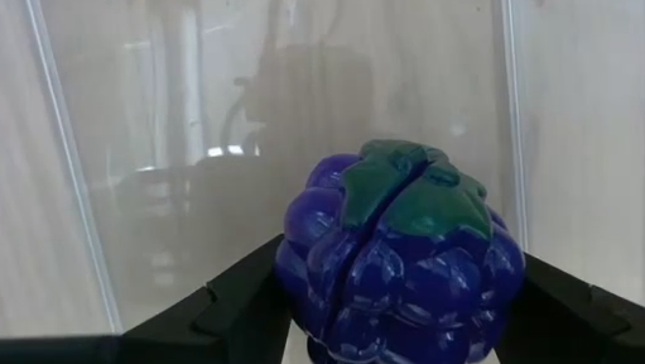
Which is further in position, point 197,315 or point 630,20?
point 630,20

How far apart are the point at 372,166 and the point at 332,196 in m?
0.010

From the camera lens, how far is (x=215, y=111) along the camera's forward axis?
0.103 meters

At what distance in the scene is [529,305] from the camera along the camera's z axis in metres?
0.075

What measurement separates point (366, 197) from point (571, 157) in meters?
0.069

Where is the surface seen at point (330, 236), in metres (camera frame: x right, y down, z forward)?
(0.001, 0.010, 0.075)

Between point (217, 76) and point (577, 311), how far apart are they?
90mm

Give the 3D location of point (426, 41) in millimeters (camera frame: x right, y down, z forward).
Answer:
(26, -36, 102)

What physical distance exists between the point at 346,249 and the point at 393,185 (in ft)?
0.050

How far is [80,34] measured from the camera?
99mm

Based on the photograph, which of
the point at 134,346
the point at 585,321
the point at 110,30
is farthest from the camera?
the point at 110,30

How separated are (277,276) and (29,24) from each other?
8.1cm

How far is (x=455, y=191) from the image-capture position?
75 mm

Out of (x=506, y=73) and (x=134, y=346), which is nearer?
(x=134, y=346)

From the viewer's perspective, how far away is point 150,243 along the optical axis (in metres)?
0.107

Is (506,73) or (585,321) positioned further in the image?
(506,73)

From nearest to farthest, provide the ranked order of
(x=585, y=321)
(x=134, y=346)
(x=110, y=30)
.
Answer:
(x=134, y=346) → (x=585, y=321) → (x=110, y=30)

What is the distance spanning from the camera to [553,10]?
0.333 ft

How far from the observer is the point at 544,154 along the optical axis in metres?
0.107

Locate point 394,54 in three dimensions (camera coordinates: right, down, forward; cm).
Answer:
(1.8, -3.2, 10.2)

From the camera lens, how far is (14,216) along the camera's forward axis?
4.13 inches

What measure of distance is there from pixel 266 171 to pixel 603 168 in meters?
0.093

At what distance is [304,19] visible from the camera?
0.100 meters
